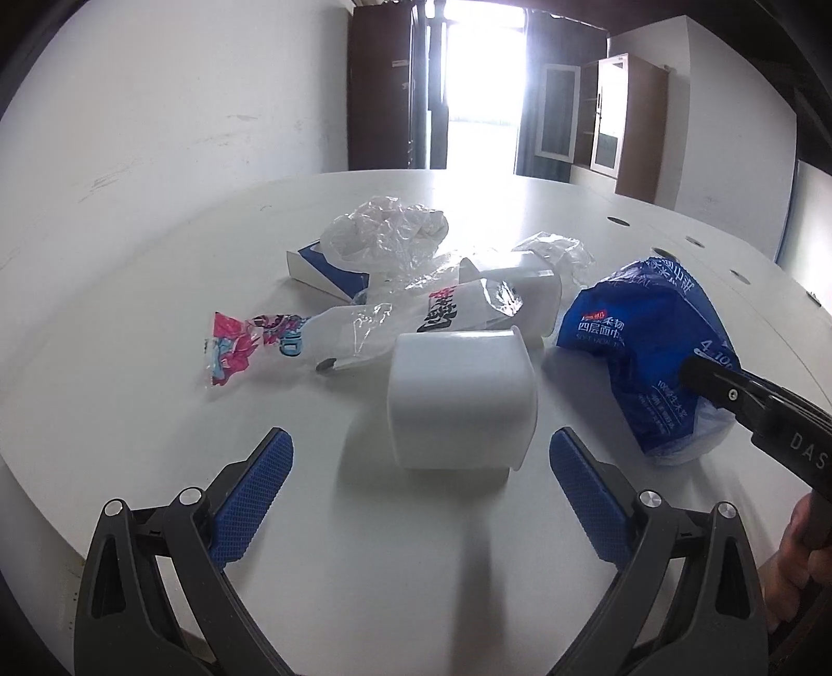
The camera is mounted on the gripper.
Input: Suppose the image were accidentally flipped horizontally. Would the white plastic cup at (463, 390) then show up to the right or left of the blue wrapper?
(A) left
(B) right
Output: B
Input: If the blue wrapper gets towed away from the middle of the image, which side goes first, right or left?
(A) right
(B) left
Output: A
